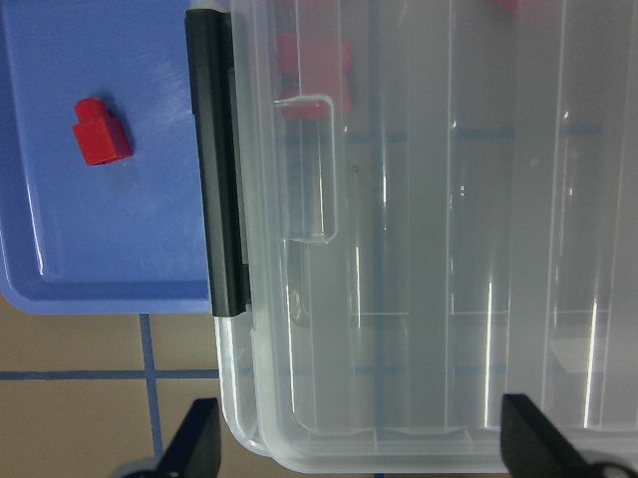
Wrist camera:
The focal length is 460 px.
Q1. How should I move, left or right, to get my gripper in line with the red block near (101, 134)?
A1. Left.

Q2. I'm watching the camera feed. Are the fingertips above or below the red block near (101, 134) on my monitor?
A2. Below.

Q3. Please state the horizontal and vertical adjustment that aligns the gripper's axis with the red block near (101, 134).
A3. Left by 8.2 in; up by 4.8 in.

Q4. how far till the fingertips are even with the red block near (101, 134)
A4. 10.2 in.

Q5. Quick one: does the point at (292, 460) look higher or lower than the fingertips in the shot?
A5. Lower.

